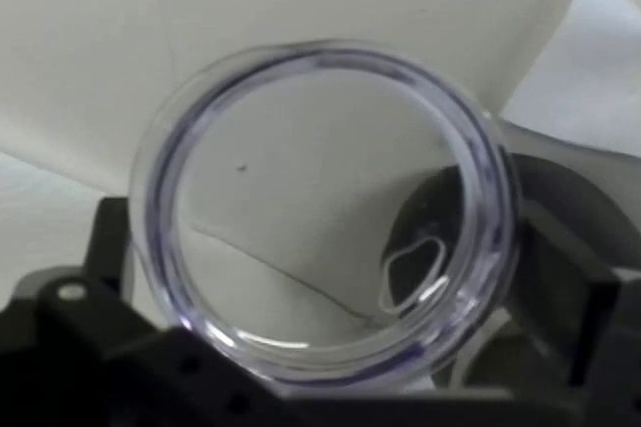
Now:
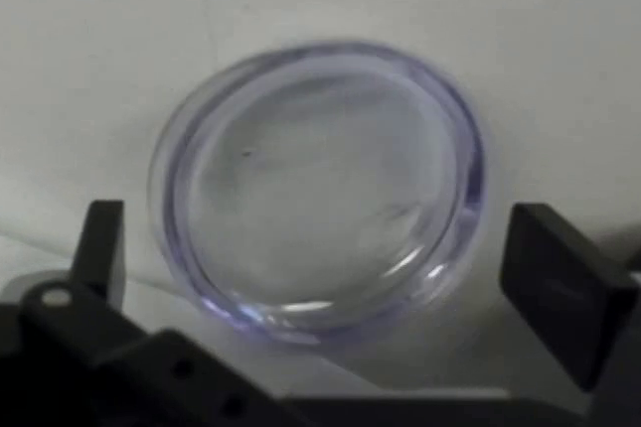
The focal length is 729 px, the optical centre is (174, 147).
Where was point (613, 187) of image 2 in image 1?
[418, 162]
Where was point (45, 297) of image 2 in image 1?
on the gripper
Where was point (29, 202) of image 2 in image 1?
[75, 158]
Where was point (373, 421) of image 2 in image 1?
on the gripper
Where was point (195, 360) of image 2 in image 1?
on the gripper
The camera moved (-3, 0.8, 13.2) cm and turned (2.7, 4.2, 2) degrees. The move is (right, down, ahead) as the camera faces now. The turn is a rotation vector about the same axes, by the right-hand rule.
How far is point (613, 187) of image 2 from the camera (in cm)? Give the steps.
In image 1: (418, 162)
Lens distortion: small
With the camera's turn undone = (418, 162) rotated by (-2.7, -4.2, -2) degrees = (361, 188)
Shift in x = 361 - 613 = -252 px
Pixels from centre = 361 - 174 = 187 px
Depth = (focal length * move right - pixels from centre * move ahead) / shift = (729 * (-3) - 187 * 13.2) / (-252) = (-2187 - 2468.4) / (-252) = -4655.4 / (-252) = 18.5 cm
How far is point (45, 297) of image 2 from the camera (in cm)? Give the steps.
In image 1: it moves with the camera, so can't triangulate
Depth: about 11.5 cm
